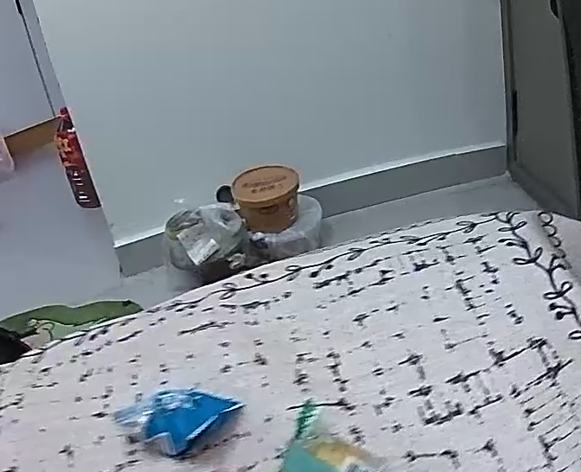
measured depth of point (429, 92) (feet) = 4.6
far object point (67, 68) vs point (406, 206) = point (406, 206)
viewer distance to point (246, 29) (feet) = 4.2
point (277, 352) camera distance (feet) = 1.2
